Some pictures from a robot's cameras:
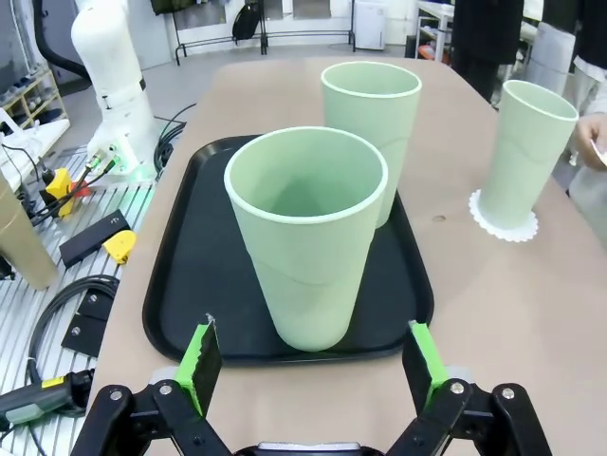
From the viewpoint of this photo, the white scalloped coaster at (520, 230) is 355mm away.
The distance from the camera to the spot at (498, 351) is 259mm.
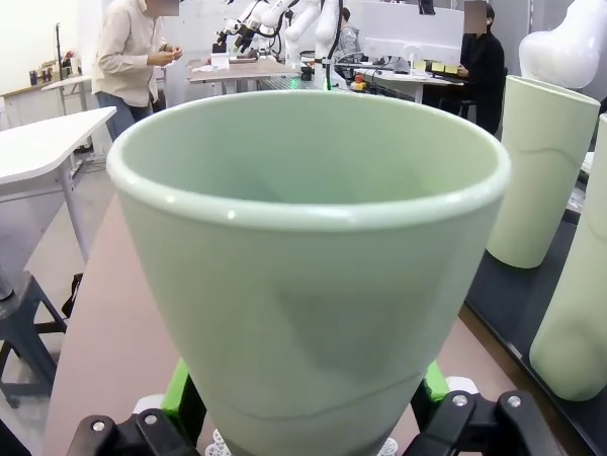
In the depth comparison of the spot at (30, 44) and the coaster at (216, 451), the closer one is the coaster at (216, 451).
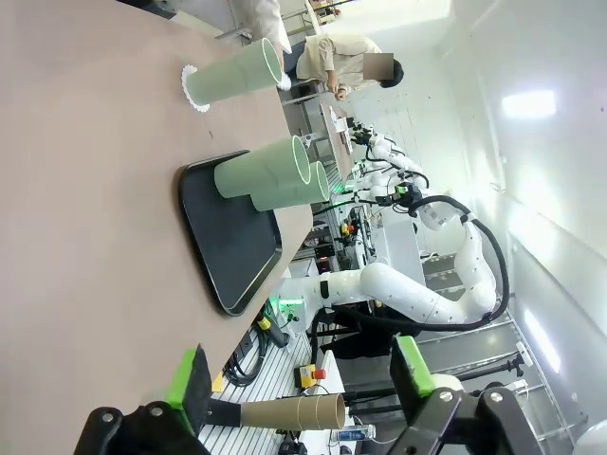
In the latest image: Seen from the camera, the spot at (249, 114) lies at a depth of 822mm.
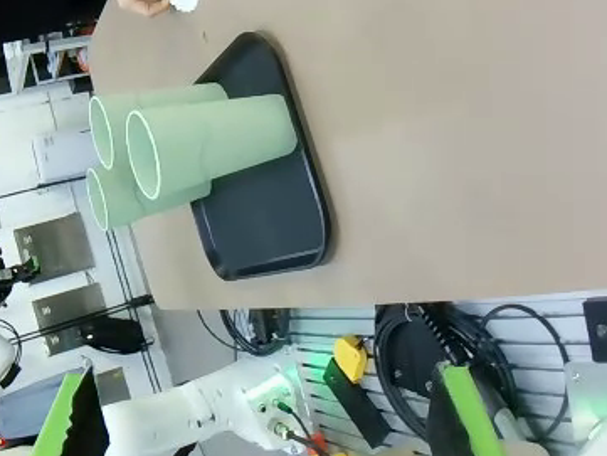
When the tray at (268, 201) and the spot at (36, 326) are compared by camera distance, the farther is the spot at (36, 326).
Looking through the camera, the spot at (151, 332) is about 4396mm away.
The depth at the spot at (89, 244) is 4298mm.
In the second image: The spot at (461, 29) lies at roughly 1784mm from the camera.
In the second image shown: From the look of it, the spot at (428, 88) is 2205mm from the camera.
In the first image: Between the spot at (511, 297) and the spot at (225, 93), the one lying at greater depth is the spot at (225, 93).
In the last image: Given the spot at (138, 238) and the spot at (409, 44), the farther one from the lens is the spot at (138, 238).
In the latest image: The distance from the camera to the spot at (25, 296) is 4005mm.
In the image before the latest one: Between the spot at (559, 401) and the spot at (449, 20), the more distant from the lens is the spot at (449, 20).
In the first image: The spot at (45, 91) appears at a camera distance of 2374mm.
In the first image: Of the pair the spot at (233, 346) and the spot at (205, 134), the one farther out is the spot at (205, 134).
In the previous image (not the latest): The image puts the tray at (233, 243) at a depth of 621mm.
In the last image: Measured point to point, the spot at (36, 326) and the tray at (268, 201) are 3857mm apart.
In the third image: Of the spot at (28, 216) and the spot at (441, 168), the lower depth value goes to the spot at (28, 216).
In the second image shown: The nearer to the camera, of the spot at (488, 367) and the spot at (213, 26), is the spot at (488, 367).
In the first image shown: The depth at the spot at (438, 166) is 446mm.
